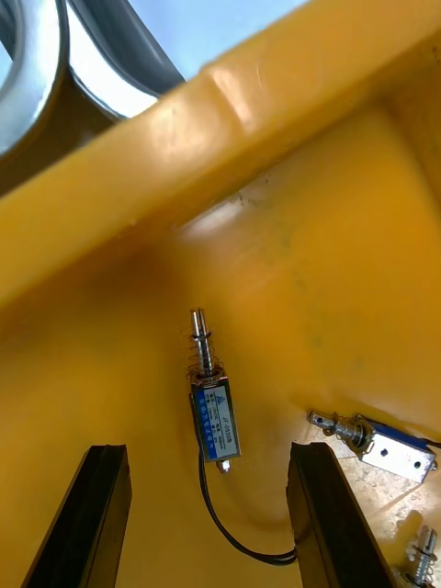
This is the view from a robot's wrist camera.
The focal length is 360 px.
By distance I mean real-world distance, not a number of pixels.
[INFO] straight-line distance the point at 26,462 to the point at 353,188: 16.2 cm
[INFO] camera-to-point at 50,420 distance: 13.5 cm
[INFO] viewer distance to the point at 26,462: 13.6 cm
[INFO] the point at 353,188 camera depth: 13.6 cm
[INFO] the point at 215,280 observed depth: 13.5 cm
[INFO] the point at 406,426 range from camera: 15.2 cm
